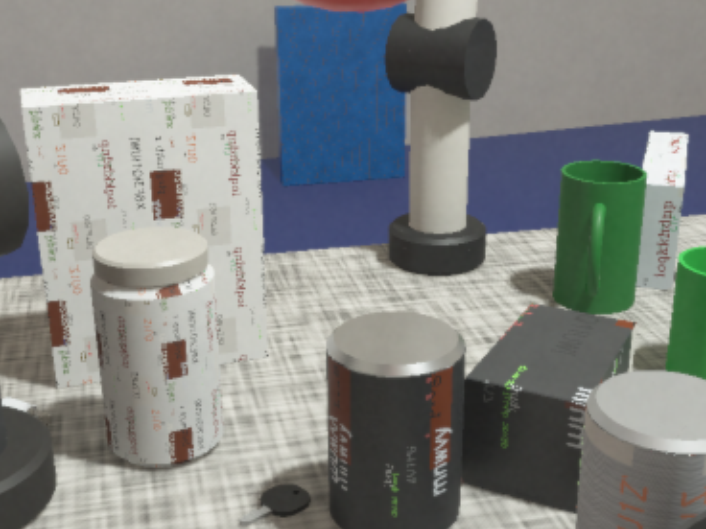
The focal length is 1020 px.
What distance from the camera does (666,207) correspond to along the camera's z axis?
0.854m

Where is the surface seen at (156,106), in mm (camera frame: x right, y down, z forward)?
(-129, -104, 674)

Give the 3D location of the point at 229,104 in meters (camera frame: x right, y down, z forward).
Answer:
(-0.083, -0.108, 0.688)

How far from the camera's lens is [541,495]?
584 mm

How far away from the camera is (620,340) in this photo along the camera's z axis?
2.050 feet

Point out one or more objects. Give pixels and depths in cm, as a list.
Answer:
- can [649, 482]: 44.9 cm

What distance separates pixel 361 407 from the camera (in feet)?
1.707

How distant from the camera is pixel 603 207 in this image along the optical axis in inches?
30.98

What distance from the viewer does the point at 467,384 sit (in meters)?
0.583

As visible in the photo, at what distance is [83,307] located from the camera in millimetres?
706

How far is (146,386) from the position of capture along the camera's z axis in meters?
0.599
